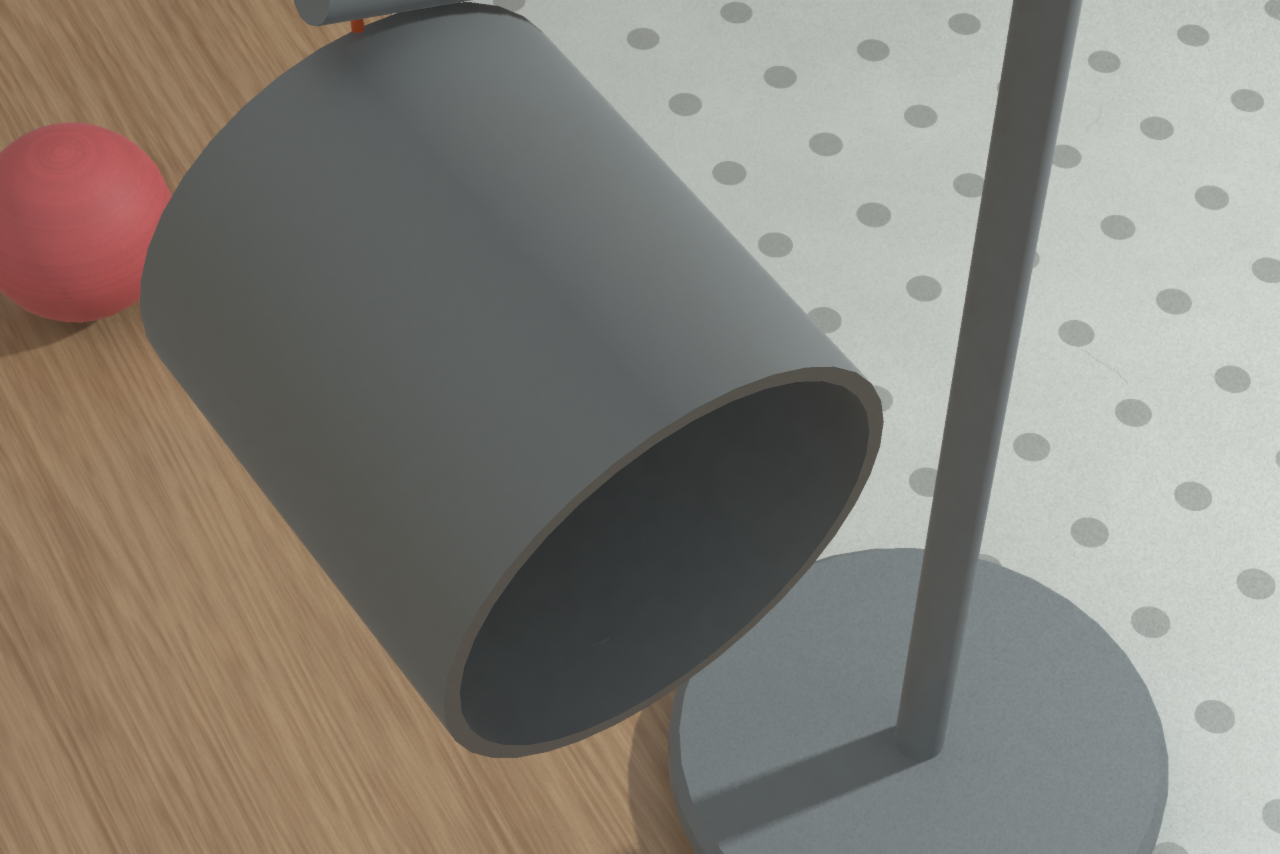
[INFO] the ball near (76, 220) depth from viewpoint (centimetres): 84.7
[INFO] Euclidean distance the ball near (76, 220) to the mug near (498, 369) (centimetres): 46.7
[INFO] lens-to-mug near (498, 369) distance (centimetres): 41.0
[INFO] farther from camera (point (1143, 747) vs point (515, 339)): point (1143, 747)
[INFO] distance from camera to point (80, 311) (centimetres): 86.6
